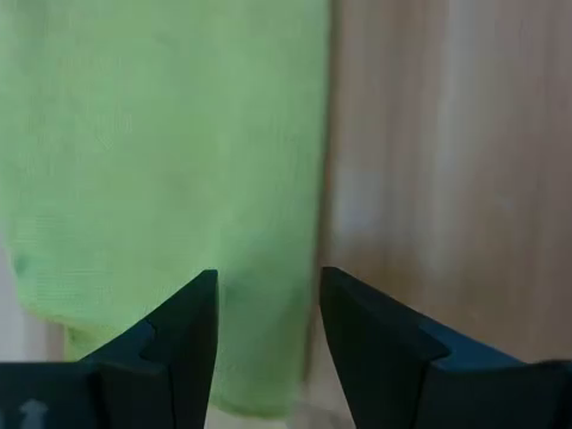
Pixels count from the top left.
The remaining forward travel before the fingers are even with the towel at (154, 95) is 2.3in.
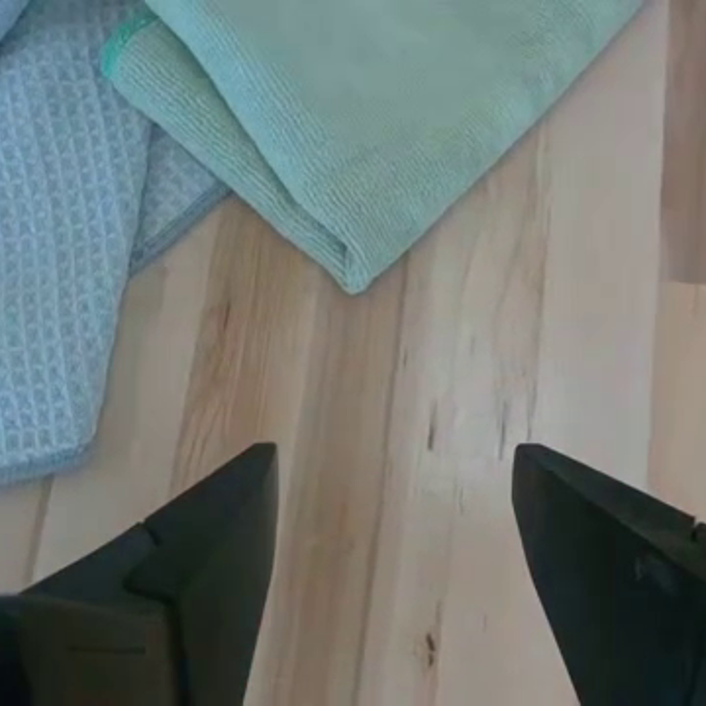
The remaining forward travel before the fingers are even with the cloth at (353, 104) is 6.6in.
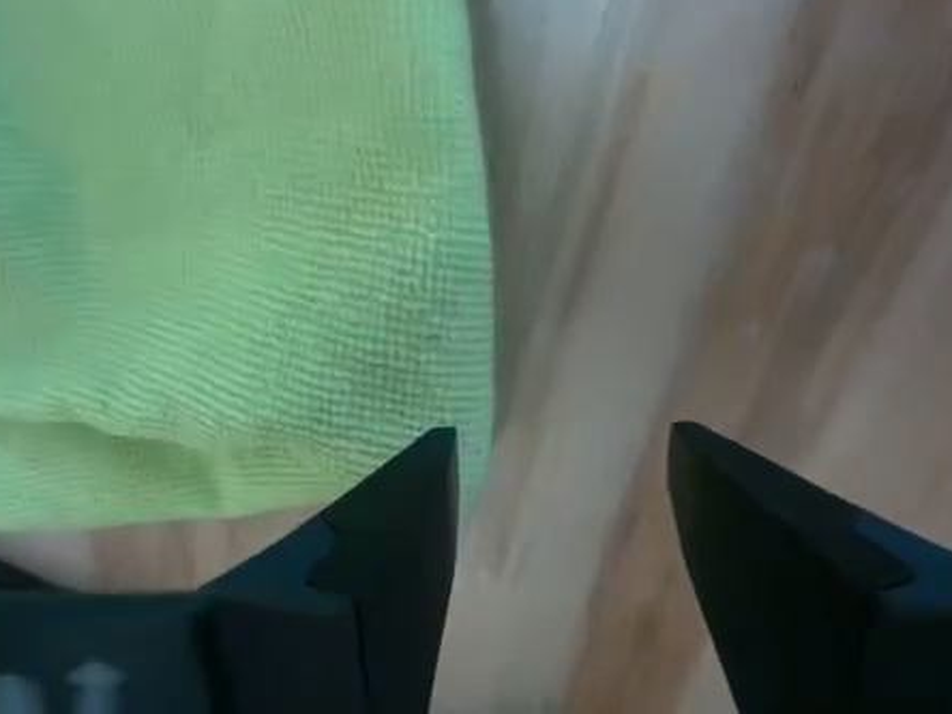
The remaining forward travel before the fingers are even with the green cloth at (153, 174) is 1.7in.
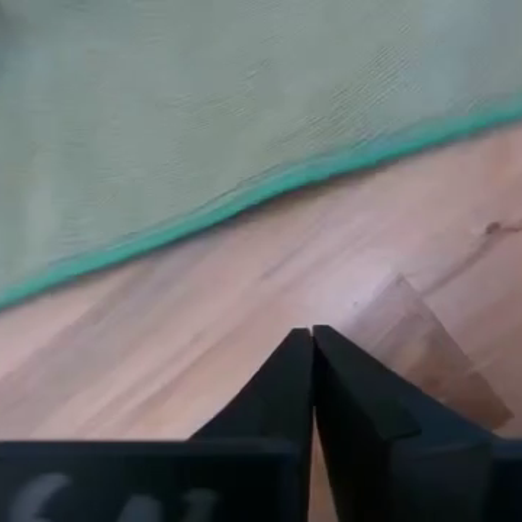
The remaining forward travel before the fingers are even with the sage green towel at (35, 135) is 3.1in.
